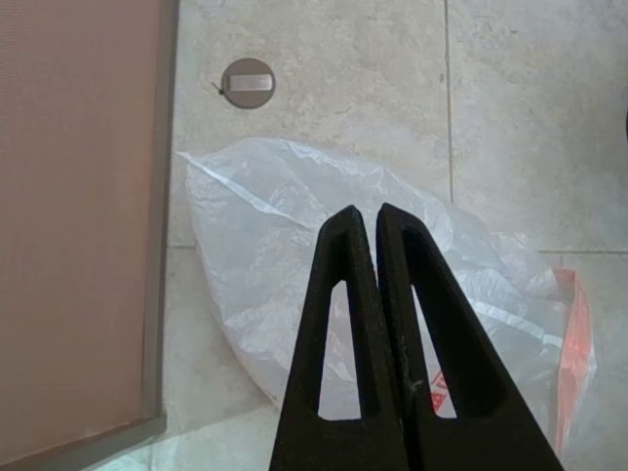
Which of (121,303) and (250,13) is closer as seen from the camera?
(121,303)

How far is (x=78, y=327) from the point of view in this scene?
0.440 m

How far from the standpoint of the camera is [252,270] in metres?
0.525

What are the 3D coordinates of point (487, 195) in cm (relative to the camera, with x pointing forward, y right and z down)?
(69.2, 18.7, -4.3)

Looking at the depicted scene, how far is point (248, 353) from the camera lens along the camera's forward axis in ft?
1.745

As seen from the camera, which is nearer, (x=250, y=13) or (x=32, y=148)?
(x=32, y=148)

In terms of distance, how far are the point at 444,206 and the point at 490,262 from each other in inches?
2.67

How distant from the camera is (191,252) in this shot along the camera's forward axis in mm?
666

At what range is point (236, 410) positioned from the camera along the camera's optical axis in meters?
0.625

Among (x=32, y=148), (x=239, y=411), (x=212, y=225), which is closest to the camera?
(x=32, y=148)

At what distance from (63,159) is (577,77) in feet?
1.880

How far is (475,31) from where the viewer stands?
0.739 metres

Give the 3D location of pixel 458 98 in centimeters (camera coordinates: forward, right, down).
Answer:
(71.8, 16.1, -15.3)

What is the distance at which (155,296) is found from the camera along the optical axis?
596 mm

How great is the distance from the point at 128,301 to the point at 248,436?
0.186m

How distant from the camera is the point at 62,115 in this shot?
0.416 meters

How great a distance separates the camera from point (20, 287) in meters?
0.364

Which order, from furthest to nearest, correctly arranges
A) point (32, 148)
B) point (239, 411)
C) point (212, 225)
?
point (239, 411) → point (212, 225) → point (32, 148)

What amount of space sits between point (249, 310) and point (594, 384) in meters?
0.376

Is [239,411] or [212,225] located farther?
[239,411]

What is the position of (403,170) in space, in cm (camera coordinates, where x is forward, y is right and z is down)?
(69.6, 9.6, -7.1)

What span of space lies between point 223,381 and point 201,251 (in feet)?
0.613

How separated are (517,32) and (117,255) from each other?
51.7 centimetres
